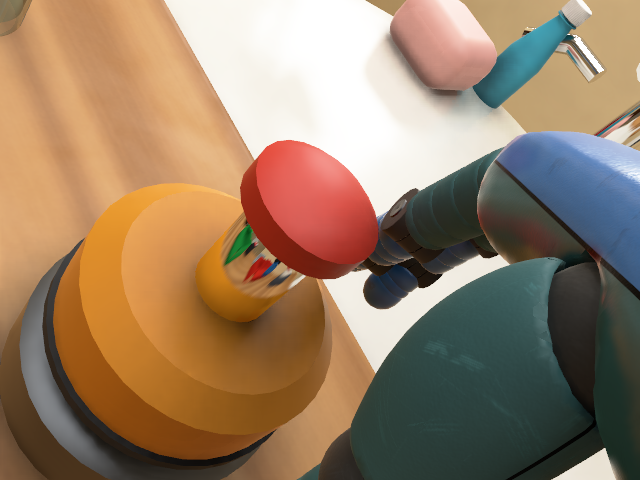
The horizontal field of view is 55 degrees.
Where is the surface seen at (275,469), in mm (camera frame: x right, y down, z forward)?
(-19, 96, 254)

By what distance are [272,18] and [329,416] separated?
12.35 inches

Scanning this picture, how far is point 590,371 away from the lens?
0.254ft

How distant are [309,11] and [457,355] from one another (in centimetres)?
47.4

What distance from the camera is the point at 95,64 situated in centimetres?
31.9

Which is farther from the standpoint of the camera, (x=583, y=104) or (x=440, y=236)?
(x=583, y=104)

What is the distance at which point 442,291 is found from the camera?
1.332 ft

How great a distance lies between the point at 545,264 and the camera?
0.285ft

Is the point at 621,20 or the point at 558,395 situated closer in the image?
the point at 558,395

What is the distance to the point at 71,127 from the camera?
0.29 m

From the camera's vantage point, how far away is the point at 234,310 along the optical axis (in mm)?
181

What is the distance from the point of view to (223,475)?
21.0 cm

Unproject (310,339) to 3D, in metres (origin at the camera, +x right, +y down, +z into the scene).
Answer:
(-0.003, 0.033, 0.200)

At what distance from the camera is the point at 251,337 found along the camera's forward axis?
0.610 feet

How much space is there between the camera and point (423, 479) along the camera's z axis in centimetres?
8.9

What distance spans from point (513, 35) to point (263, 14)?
194.5cm

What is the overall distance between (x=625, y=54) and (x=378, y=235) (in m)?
2.10

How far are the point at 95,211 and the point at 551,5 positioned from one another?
7.079 ft

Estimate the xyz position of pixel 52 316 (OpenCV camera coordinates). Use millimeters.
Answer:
(-82, 23, 186)

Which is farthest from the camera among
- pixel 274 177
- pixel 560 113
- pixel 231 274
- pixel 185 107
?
pixel 560 113

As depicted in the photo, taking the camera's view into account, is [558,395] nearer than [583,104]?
Yes

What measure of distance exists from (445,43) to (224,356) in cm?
44.2

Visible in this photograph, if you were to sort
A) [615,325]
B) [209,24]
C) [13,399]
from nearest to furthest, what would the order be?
1. [615,325]
2. [13,399]
3. [209,24]
